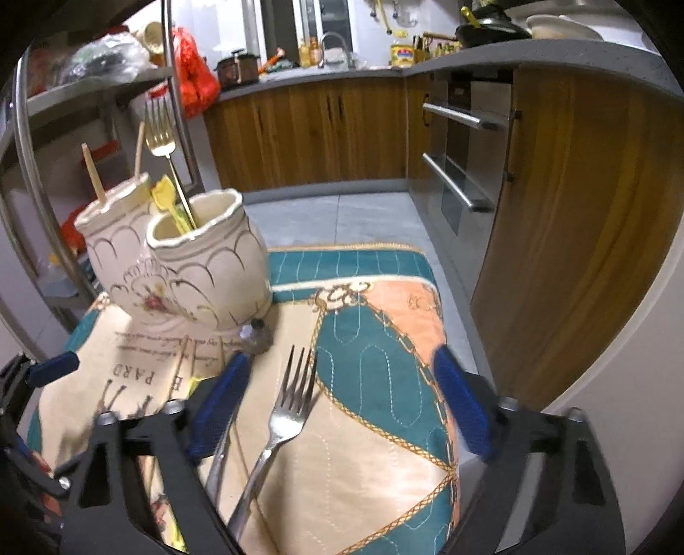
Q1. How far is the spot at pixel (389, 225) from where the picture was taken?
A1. Approx. 1307 mm

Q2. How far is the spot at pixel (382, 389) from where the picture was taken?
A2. Approx. 159 mm

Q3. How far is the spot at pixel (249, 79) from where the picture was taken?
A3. Approx. 1200 mm

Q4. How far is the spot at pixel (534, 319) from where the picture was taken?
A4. Approx. 386 mm

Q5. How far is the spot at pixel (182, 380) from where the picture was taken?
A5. Approx. 171 mm

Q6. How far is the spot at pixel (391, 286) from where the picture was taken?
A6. Approx. 226 mm

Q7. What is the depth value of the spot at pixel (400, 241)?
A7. Approx. 1189 mm

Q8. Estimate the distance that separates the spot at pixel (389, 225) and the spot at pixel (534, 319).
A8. Approx. 995 mm

